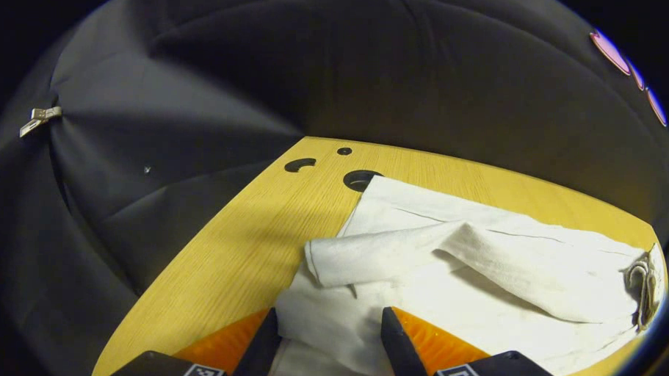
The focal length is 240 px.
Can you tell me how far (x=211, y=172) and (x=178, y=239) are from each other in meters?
0.179

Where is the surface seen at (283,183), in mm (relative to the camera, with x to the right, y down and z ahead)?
(-57, -7, 258)

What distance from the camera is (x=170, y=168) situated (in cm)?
36.0

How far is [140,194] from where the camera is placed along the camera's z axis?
1.112 feet

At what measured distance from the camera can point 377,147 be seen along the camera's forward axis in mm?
351

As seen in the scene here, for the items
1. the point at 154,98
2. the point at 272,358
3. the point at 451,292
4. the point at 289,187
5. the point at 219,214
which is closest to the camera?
the point at 272,358

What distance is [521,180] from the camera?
280 mm

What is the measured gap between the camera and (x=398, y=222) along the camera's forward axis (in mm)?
191

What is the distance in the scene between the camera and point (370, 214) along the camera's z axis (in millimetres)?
198

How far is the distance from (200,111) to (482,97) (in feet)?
1.390

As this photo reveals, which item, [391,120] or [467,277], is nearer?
[467,277]

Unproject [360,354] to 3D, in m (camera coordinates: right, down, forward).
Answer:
(0.015, 0.099, 0.094)

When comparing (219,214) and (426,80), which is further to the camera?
(426,80)

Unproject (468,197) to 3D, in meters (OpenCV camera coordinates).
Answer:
(0.152, 0.008, 0.235)

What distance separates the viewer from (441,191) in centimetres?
24.7

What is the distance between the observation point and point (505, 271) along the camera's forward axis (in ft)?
0.405

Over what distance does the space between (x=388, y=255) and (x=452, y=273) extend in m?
0.052

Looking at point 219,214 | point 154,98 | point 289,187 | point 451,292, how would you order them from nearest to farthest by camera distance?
1. point 451,292
2. point 219,214
3. point 289,187
4. point 154,98

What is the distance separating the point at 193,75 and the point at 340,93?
0.252m

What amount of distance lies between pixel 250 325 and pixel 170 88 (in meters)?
0.423

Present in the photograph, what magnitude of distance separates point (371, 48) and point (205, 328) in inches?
13.60

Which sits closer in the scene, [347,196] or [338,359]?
[338,359]

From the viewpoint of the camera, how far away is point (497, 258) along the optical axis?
0.129 meters
